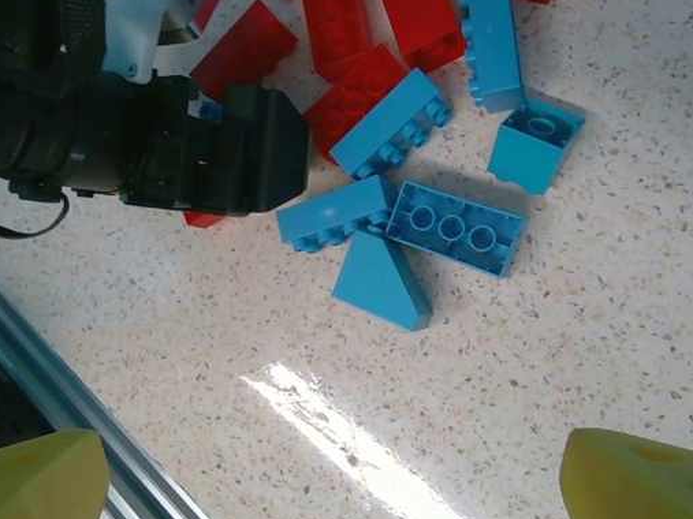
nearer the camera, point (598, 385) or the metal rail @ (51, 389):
point (598, 385)
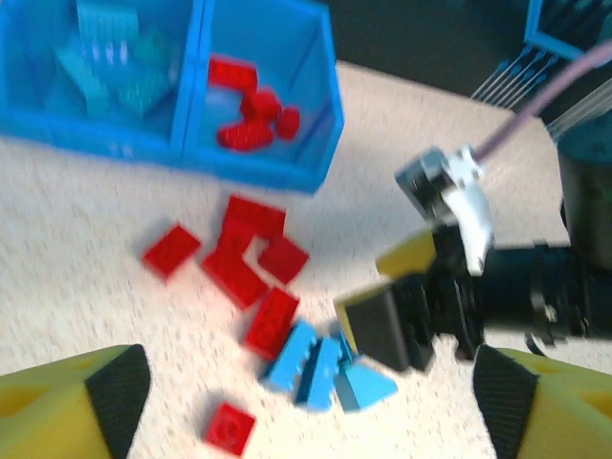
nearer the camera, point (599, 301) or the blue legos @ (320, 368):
point (599, 301)
